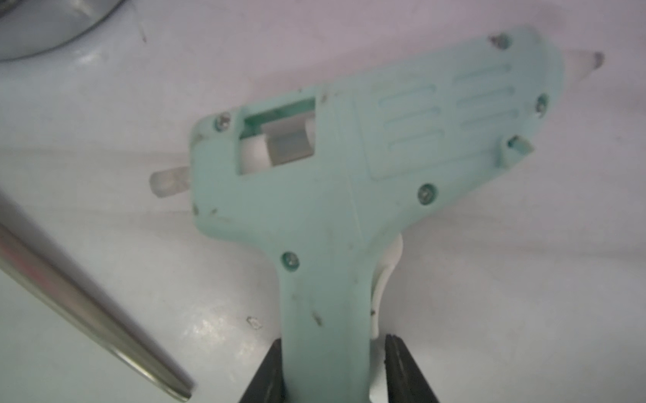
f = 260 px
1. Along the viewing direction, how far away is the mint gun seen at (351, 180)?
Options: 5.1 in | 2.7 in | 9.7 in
2.7 in
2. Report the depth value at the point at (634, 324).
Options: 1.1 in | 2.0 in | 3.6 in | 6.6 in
3.6 in
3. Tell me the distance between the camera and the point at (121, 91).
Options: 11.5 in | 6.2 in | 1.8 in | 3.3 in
3.3 in
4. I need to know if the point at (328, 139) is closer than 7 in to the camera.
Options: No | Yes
Yes
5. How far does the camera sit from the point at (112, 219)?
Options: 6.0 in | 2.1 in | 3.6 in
3.6 in
